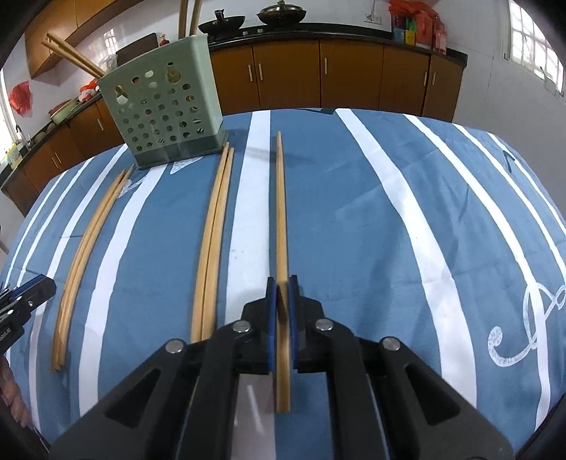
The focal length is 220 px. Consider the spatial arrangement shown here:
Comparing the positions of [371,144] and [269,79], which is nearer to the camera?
[371,144]

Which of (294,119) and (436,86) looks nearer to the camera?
(294,119)

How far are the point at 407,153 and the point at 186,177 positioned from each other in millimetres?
258

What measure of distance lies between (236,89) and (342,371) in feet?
4.589

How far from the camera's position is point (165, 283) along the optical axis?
139 mm

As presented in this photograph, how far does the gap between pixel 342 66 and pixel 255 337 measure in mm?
1441

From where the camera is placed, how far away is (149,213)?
18.6 cm

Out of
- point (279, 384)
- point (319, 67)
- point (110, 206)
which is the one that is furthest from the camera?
point (319, 67)

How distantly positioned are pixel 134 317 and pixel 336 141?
0.269 metres

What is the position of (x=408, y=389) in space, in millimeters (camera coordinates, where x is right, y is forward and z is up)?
(35, 41, -45)

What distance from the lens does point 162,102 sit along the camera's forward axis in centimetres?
18.0

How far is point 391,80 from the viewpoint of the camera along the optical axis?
1046 millimetres

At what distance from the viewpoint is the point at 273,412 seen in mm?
86

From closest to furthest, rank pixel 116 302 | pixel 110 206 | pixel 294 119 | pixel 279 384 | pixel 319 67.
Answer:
pixel 279 384, pixel 116 302, pixel 110 206, pixel 294 119, pixel 319 67

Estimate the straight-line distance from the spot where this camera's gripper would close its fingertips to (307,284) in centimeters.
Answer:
1.6

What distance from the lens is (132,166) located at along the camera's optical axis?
24.6cm

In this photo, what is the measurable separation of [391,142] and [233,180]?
0.202 m

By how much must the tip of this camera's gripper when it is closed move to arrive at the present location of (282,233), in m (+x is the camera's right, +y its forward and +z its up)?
(-0.001, 0.026, 0.034)

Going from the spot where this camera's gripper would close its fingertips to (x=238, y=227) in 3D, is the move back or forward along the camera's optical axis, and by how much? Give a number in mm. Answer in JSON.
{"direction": "forward", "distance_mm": 37}

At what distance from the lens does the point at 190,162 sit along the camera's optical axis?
0.236 metres

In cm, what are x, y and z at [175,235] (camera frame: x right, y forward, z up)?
(-8.9, 16.6, -0.4)

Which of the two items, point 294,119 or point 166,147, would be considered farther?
point 294,119

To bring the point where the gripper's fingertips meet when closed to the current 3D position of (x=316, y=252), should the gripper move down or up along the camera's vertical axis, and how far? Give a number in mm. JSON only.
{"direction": "up", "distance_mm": 22}

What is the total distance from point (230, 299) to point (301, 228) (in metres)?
0.072

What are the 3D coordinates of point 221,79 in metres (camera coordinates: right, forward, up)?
(-0.354, 1.020, 0.895)

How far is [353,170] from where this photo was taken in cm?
20.1

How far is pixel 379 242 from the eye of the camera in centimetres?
14.7
